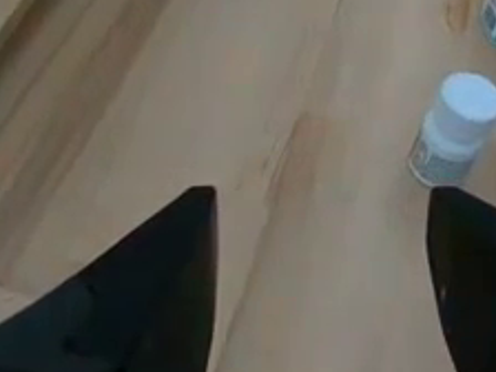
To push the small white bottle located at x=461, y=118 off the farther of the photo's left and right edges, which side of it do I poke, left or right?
right
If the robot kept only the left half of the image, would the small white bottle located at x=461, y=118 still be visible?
no
